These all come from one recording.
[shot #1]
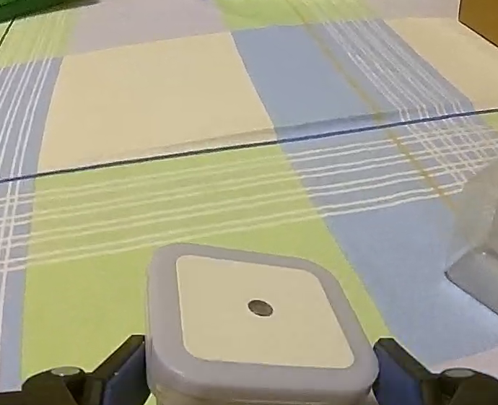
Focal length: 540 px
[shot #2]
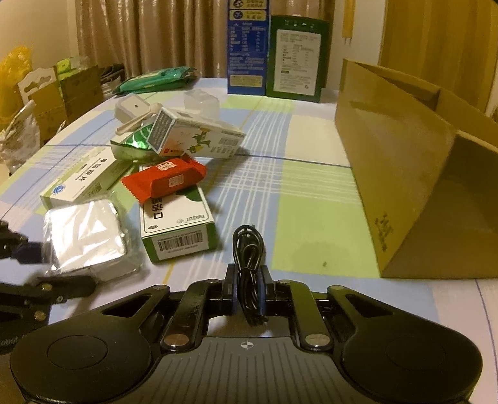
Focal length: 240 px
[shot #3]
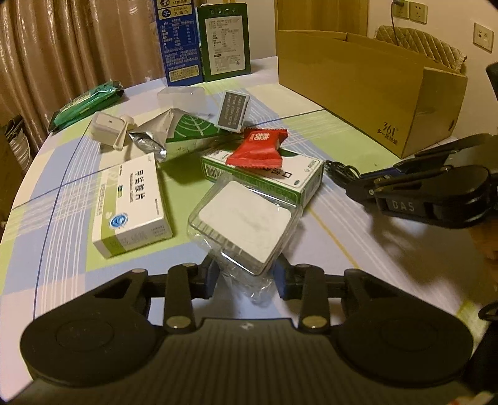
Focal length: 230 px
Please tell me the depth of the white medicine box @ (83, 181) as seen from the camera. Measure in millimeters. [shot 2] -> approximately 225 mm
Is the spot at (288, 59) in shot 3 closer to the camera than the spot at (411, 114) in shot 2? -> nope
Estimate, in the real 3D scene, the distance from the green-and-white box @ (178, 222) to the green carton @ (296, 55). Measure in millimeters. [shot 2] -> approximately 457 mm
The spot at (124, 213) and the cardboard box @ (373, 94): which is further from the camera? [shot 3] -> the cardboard box @ (373, 94)
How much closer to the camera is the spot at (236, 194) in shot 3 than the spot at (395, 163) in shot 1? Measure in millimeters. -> 139 mm
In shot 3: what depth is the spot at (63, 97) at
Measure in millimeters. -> approximately 1031 mm
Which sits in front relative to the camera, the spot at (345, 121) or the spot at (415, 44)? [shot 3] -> the spot at (345, 121)
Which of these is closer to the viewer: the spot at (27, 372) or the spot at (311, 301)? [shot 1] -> the spot at (311, 301)
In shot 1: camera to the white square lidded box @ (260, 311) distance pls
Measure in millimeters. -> approximately 145 mm
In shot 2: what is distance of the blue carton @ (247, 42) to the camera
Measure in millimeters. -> approximately 447 mm
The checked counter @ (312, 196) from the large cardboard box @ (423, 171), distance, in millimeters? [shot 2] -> approximately 137 mm
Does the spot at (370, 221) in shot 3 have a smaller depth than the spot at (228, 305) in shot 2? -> nope
